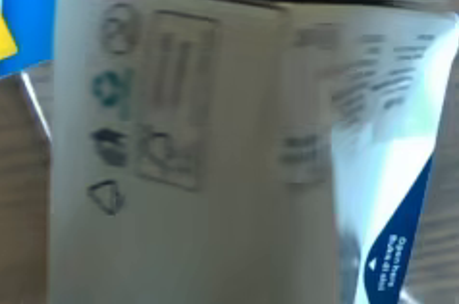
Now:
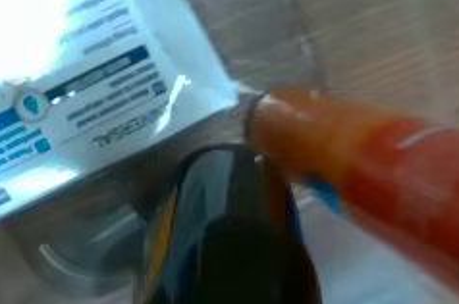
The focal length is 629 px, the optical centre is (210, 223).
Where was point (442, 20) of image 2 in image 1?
out of view
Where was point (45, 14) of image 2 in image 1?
out of view
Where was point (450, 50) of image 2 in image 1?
out of view
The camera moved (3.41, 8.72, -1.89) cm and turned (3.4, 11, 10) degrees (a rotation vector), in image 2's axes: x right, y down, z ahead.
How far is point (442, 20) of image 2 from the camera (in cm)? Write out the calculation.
Same point in image 1: out of view, so can't triangulate
Depth by eye ≈ 20.5 cm
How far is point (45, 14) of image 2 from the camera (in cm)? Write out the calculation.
Same point in image 1: out of view, so can't triangulate
Depth by eye ≈ 14.2 cm
